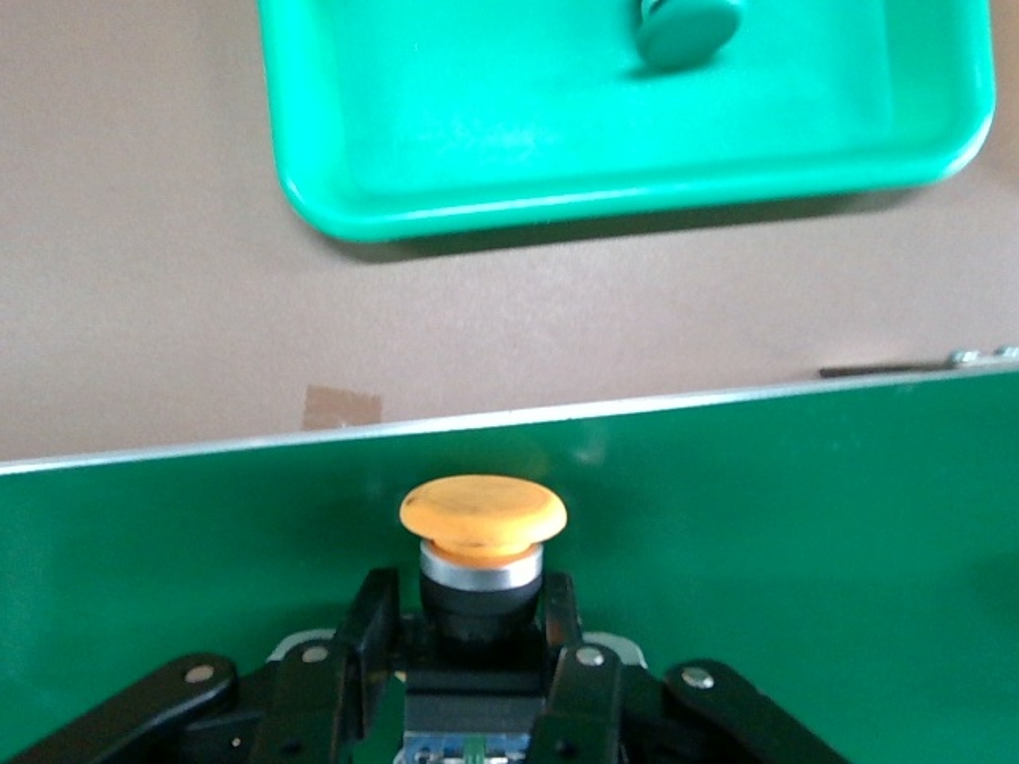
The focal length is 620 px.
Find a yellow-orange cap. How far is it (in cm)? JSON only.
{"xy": [480, 521], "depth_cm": 13.3}
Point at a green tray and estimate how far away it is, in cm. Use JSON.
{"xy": [433, 115], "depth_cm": 23.5}
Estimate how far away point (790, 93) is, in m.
0.238
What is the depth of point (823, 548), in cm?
17.2
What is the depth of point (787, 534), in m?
0.171
